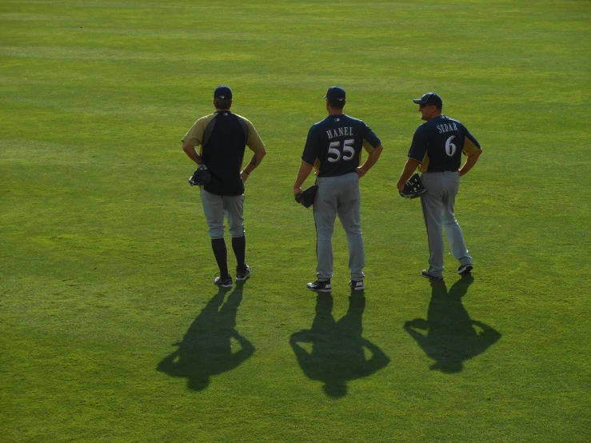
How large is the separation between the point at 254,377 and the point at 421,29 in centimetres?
3671

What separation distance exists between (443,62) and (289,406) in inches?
1092

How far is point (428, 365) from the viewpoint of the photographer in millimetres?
12750

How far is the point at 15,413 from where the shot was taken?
1139 centimetres

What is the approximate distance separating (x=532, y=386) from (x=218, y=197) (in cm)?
472

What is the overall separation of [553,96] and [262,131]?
23.4 ft

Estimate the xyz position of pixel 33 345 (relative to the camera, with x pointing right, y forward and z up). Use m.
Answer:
(-2.12, 13.43, -1.00)

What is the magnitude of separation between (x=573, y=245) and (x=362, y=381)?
241 inches

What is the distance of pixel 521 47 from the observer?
4228 cm

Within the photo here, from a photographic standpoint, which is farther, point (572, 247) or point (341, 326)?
point (572, 247)

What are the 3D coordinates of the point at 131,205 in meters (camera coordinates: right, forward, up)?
(-2.05, 20.69, 0.20)

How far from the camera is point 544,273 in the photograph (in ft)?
53.7

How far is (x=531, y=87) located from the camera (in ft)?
110

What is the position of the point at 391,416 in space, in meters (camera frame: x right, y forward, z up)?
(0.65, 11.30, -1.33)

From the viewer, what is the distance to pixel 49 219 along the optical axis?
64.5ft

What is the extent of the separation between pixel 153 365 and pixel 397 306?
10.0ft

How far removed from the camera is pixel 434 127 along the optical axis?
15.6 meters

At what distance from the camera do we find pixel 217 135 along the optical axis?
15.4 metres

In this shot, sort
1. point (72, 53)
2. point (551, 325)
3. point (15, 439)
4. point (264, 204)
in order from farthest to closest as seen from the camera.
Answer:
point (72, 53), point (264, 204), point (551, 325), point (15, 439)

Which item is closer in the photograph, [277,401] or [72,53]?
[277,401]

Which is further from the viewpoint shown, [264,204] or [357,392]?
[264,204]

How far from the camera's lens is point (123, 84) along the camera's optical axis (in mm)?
34875

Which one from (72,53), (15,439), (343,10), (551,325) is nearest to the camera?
(15,439)
